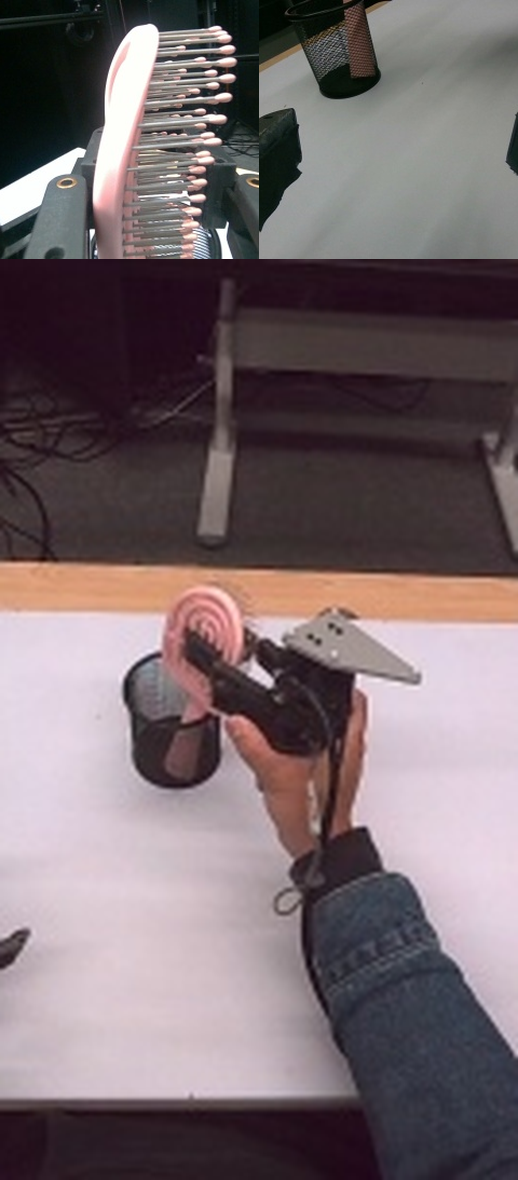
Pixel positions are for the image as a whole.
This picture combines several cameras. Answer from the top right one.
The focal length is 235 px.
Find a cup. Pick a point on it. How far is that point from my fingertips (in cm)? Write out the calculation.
Where the fingertips would meet: pixel (408, 133), depth ≈ 11.2 cm
Cup: pixel (339, 51), depth ≈ 25.9 cm
Ahead = object depth - fingertip depth = 25.9 - 11.2 = 14.7 cm
Right of the fingertips ≈ -6.3 cm
Down from the fingertips ≈ -8.9 cm
Distance = √(ahead² + right² + down²) = √(14.7² + (-6.3)² + (-8.9)²) = 18.3 cm
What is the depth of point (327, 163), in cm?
20.6
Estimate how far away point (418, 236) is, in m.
0.143
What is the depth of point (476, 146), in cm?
19.1
